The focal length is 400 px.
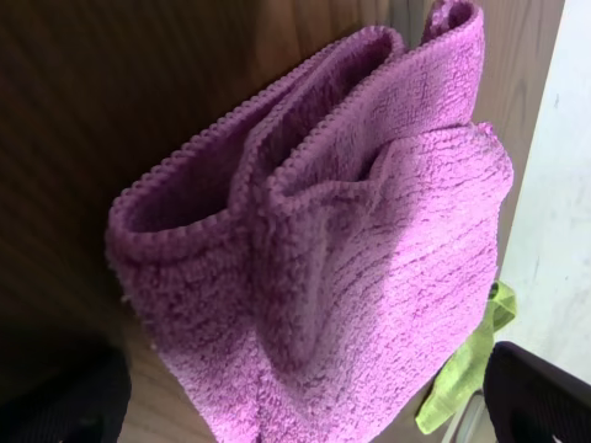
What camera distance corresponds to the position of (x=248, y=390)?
113 mm

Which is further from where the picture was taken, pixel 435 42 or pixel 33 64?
pixel 435 42

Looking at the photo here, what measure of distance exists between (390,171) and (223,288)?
0.058 m

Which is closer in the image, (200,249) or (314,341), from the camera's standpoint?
(200,249)

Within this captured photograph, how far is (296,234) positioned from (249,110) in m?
0.038

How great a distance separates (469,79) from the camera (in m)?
0.124

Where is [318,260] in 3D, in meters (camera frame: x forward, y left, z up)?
(0.083, -0.005, -0.008)

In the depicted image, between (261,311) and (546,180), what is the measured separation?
560 millimetres

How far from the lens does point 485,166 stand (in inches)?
5.56

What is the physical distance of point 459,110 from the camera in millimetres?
128

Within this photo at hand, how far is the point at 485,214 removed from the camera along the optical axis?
0.161 m

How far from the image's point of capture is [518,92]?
1.075ft

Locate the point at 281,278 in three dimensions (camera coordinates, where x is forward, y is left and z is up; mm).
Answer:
(77, 3, -11)

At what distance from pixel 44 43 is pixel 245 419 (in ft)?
0.358

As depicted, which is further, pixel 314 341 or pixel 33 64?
pixel 314 341

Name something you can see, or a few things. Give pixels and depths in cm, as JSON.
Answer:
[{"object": "cloth", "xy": [331, 246], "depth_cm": 9.4}]

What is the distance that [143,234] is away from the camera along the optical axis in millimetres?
69

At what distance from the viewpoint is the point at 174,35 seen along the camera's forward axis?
0.262 feet
